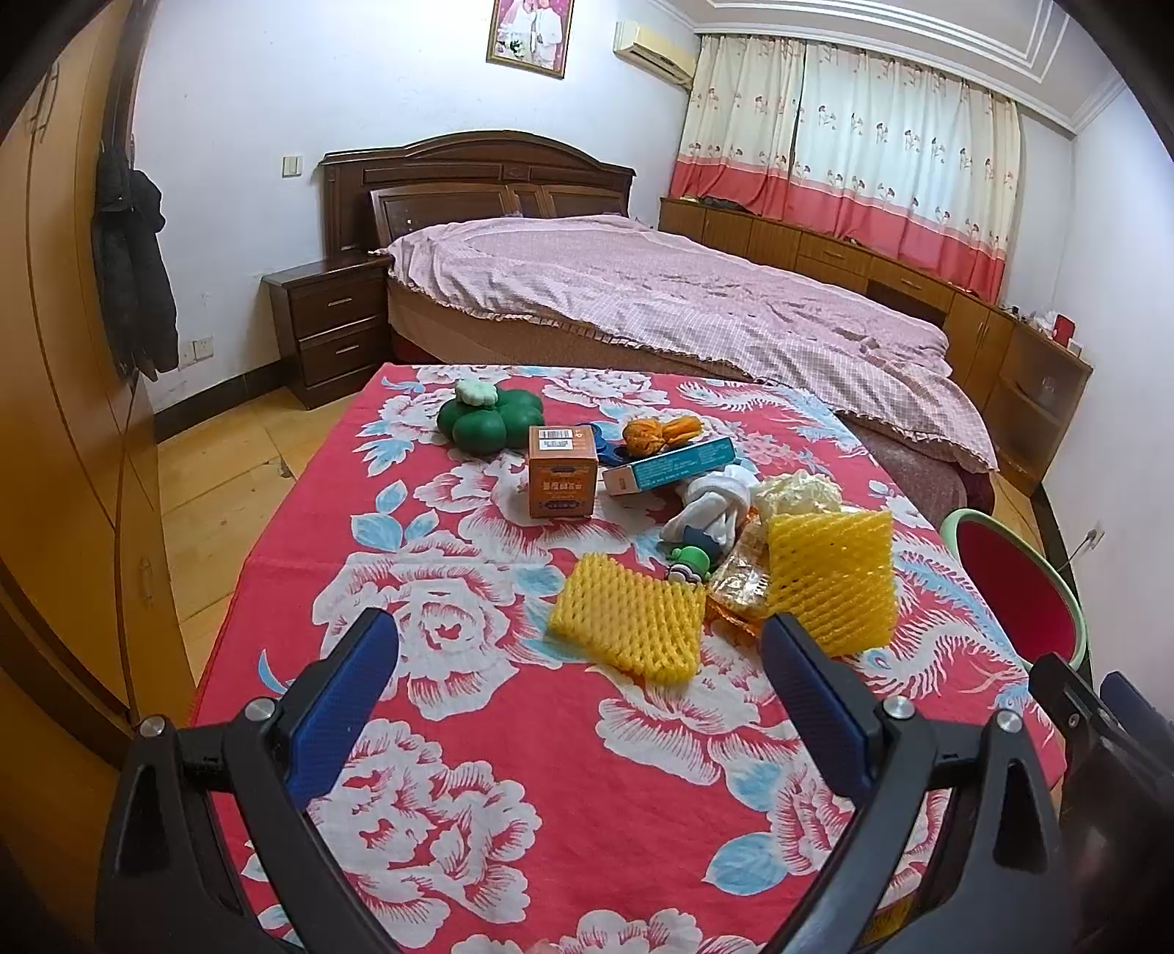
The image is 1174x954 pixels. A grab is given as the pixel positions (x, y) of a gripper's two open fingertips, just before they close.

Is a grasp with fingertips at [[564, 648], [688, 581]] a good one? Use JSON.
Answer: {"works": false, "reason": "blocked"}

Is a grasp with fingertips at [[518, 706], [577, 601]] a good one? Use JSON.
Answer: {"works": false, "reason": "finger_hits_object"}

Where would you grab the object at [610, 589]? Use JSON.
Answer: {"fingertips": [[556, 591], [707, 633]]}

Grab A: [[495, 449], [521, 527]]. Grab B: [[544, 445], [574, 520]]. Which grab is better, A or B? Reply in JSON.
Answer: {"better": "B", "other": "slips"}

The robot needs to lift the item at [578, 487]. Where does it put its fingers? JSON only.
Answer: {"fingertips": [[513, 478], [605, 477]]}

